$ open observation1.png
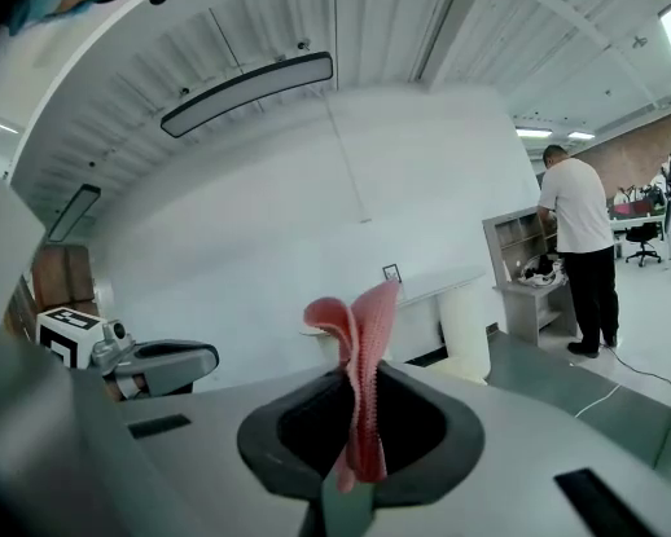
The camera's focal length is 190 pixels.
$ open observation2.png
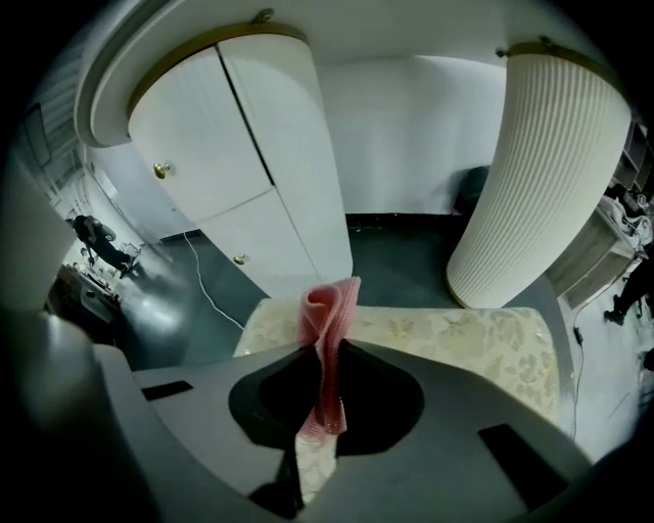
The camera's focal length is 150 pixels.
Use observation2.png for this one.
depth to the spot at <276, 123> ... 0.17 m
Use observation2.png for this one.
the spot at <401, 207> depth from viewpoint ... 0.69 m
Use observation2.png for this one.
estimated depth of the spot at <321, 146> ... 0.27 m
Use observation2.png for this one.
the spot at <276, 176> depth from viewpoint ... 0.22 m
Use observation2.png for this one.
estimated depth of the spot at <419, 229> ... 0.73 m
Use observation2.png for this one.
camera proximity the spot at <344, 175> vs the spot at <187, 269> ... the spot at <344, 175>
